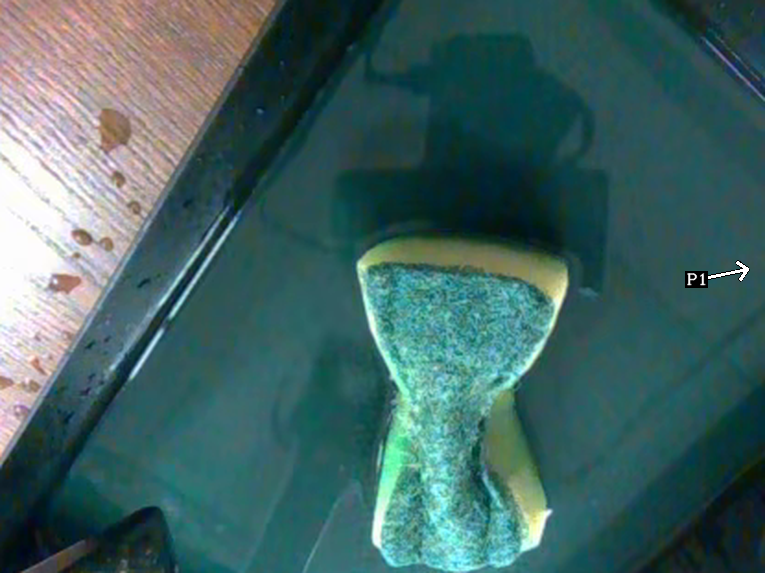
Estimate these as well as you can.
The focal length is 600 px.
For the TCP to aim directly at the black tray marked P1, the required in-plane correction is 0.080 m to the right and 0.011 m up.
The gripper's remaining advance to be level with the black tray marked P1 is 0.092 m.
